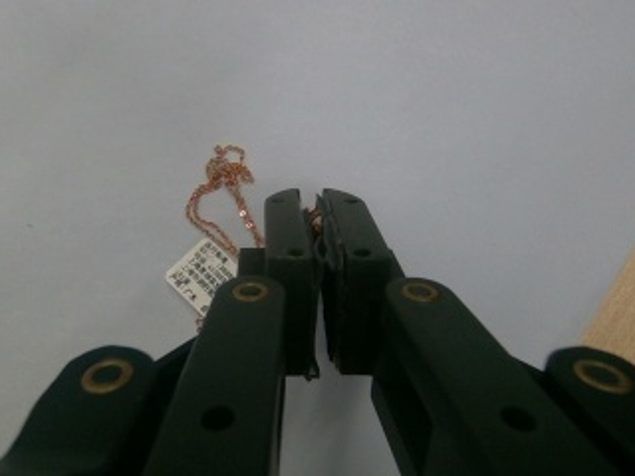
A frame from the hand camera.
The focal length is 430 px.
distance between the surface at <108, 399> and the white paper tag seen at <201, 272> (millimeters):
57
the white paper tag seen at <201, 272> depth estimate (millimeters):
109
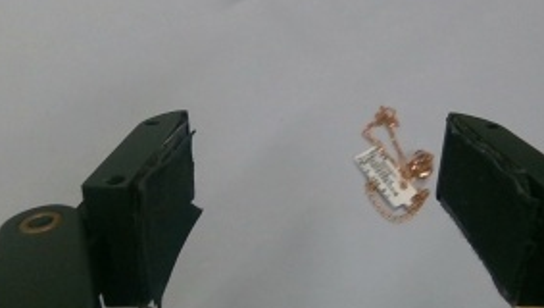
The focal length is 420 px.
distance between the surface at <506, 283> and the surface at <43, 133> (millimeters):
184
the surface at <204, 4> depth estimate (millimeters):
234
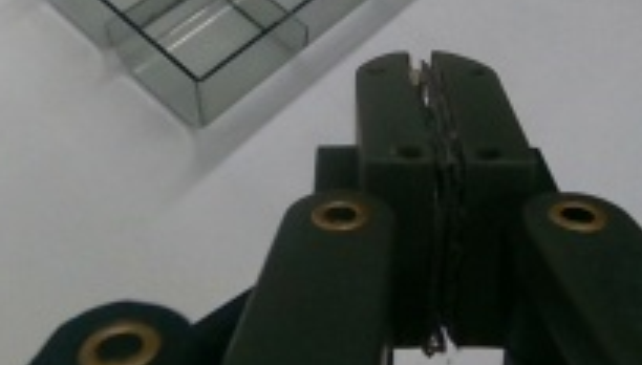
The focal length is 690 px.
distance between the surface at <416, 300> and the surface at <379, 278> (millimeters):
23
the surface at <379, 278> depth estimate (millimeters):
69
